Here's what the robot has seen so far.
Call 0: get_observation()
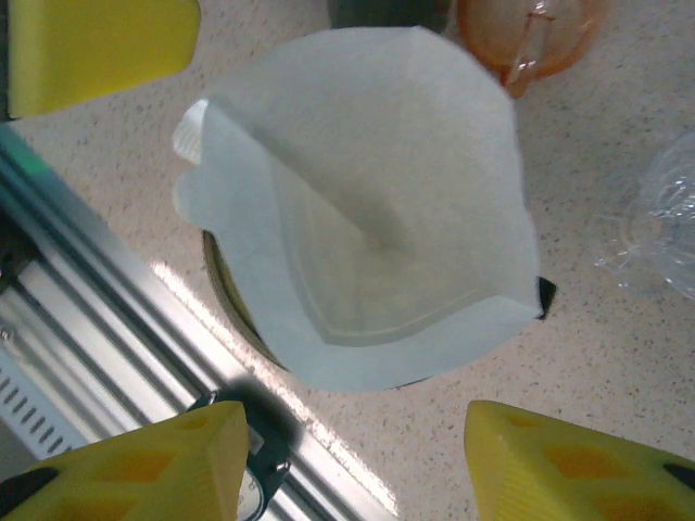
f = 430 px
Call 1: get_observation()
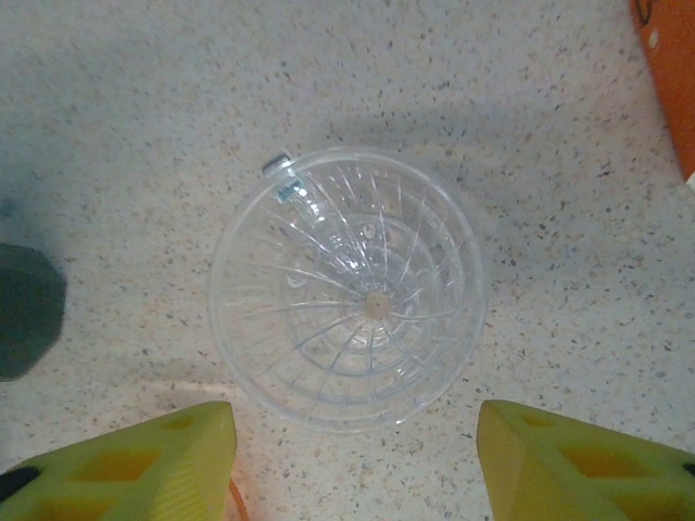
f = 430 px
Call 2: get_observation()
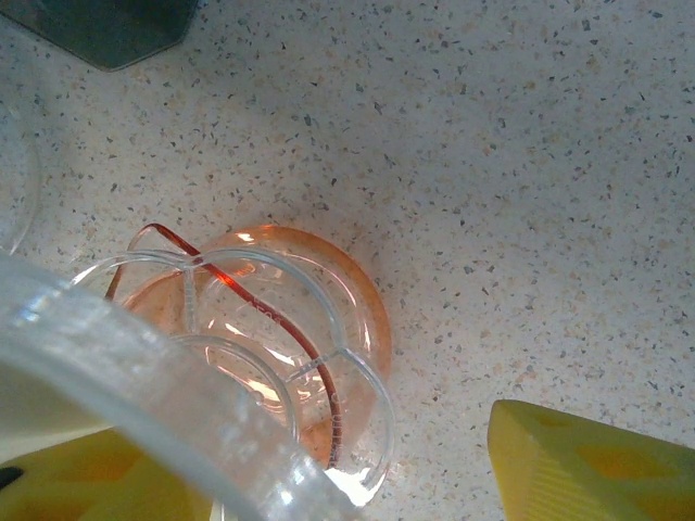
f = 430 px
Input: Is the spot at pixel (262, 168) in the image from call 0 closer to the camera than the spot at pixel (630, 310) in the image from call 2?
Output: Yes
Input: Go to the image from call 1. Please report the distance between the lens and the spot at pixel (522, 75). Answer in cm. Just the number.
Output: 24.3
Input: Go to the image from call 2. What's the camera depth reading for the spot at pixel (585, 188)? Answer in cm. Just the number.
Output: 18.2
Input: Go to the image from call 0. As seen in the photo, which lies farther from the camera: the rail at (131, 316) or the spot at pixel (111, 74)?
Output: rail at (131, 316)
